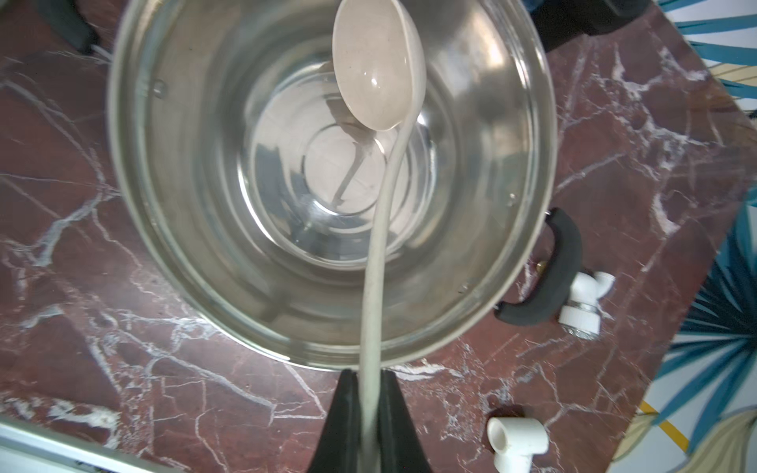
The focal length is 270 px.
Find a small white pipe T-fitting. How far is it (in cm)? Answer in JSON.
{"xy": [519, 439], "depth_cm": 31.1}
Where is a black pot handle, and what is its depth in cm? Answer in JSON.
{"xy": [529, 312], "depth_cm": 18.7}
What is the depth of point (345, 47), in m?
0.200
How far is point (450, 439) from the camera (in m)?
0.329
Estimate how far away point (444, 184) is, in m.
0.267
